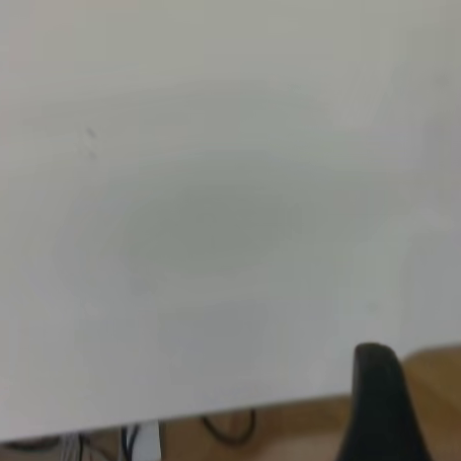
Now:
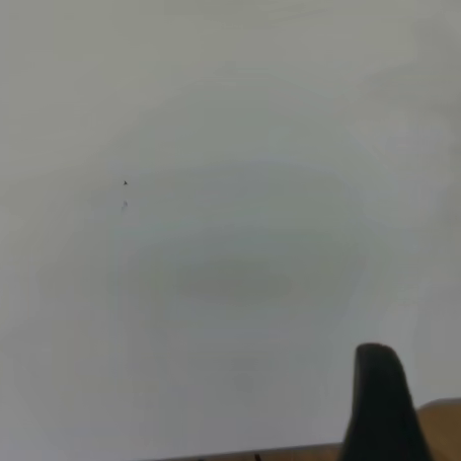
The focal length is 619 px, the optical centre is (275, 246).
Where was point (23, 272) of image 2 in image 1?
[2, 235]
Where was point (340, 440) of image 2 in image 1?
[334, 391]
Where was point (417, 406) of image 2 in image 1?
[409, 354]
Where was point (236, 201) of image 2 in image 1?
[219, 152]
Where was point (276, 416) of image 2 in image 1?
[269, 371]
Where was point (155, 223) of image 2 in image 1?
[136, 179]
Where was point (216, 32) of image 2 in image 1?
out of view
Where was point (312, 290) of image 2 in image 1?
[301, 242]
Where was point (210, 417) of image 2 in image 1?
[203, 375]
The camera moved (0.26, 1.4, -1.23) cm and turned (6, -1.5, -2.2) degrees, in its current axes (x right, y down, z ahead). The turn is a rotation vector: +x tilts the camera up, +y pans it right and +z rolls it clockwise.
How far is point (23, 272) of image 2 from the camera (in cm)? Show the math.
Match in image 1: (2, 235)
Lens distortion: small
With the camera's turn undone = (2, 235) rotated by (-6, 1.5, 2.2) degrees = (20, 290)
Disparity in y = 290 - 272 = 18 px
Pixels from centre = 290 - 246 = 44 px
Depth = (focal length * move down - pixels from centre * move ahead) / disparity = (619 * 1.4 - 44 * (-1.23)) / 18 = (866.6 - (-54.12)) / 18 = 920.72 / 18 = 51.2 cm
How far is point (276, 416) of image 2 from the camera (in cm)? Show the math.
Match in image 1: (269, 371)
Lens distortion: small
With the camera's turn undone = (269, 371) rotated by (-6, 1.5, 2.2) degrees = (279, 440)
Disparity in y = 440 - 416 = 24 px
Pixels from centre = 440 - 246 = 194 px
Depth = (focal length * move down - pixels from centre * move ahead) / disparity = (619 * 1.4 - 194 * (-1.23)) / 24 = (866.6 - (-238.62)) / 24 = 1105.22 / 24 = 46.1 cm
